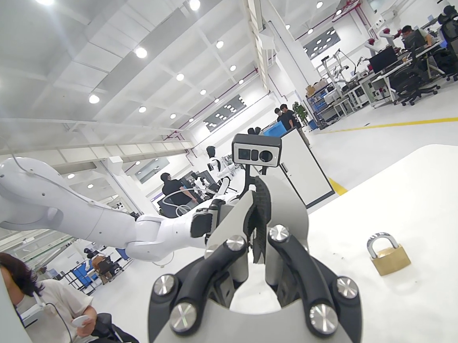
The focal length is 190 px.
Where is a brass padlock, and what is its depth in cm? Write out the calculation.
Pixel: (389, 260)
Opposite edges: (371, 260), (400, 245)
Span in pixels = sqrt((400 - 371)**2 + (260 - 245)**2) = 33 px
Actual span ~ 4.3 cm
Depth = focal length * actual span / span in pixels = 190 * 4.3 / 33 = 24.8 cm
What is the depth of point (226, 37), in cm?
478.4
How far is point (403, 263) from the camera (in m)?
0.253
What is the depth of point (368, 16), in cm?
532.9
